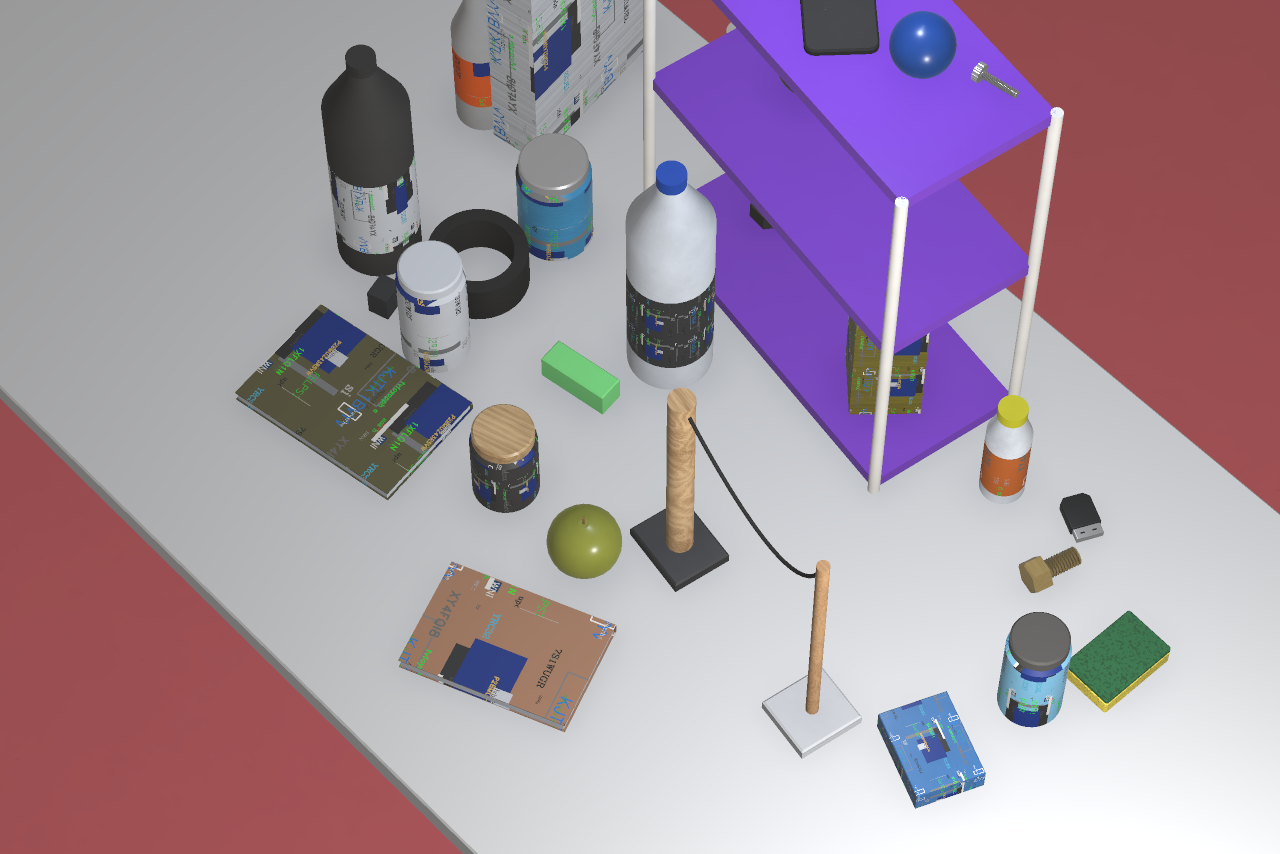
Please tell me the depth of the sponge seen at (1117, 661) as seen from the camera. (in metres) Tell me briefly. Answer: 3.60 meters from the camera.
Need depth of the book seen at (354, 401) from the camera. (in metres) Tell me briefly. Answer: Looks like 3.78 meters.
How far would I have to move to get from the spot at (861, 397) to the sponge seen at (1117, 661) in a straight line in metres? Tell me briefly. Answer: I get 0.37 meters.
Note to self: check how much farther the spot at (327, 732) is from the camera than the plug seen at (1081, 517). (in metres) Tell me briefly. Answer: Around 0.72 meters, I think.
quick q: the spot at (528, 706) under 2 meters from the cam? Return a boolean. Answer: false
Depth of the bottle seen at (1006, 452) from the viewer in metres? Tell me briefly. Answer: It's 3.65 meters away.
Let me know the depth of the spot at (788, 733). (in metres) Tell me briefly. Answer: The depth is 3.57 meters.
